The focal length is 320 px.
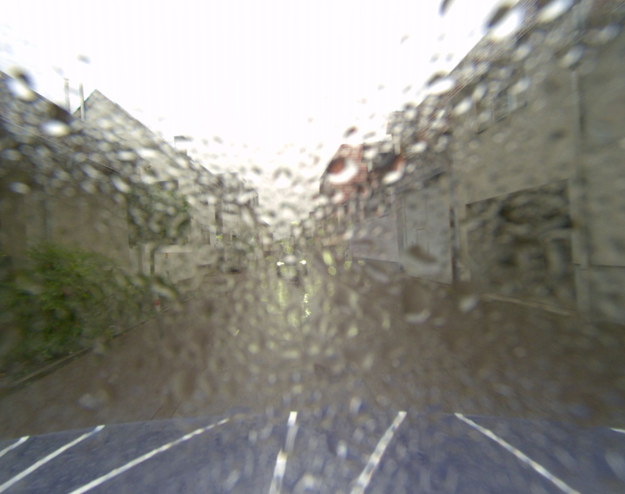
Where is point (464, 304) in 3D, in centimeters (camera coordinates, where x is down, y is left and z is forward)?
(142, -373, 820)

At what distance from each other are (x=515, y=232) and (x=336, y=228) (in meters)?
18.0

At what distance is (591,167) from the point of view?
5199mm

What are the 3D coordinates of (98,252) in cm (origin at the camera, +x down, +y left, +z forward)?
(12, 511, 737)

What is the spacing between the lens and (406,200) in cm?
1367

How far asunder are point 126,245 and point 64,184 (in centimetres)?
258

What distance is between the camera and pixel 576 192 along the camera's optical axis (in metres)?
5.49

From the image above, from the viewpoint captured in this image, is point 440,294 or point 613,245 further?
point 440,294

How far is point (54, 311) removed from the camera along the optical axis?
4.54 meters

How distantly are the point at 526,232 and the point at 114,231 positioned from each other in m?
10.8

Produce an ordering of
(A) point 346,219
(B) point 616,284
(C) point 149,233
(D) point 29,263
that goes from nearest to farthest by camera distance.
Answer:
(D) point 29,263 → (B) point 616,284 → (C) point 149,233 → (A) point 346,219

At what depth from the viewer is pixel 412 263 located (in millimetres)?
13345

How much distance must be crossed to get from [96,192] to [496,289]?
10.3m

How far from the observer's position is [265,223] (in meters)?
57.0

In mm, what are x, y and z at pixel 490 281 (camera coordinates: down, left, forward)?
(909, -4632, 8709)

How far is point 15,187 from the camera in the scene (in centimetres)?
521

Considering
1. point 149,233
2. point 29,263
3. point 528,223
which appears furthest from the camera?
point 149,233

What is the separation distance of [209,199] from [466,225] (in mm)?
18695

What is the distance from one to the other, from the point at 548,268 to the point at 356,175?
18335mm

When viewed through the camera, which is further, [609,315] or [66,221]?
[66,221]

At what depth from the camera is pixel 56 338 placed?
4556 millimetres

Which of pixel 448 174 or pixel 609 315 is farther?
pixel 448 174

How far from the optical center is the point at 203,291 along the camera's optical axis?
1183 centimetres
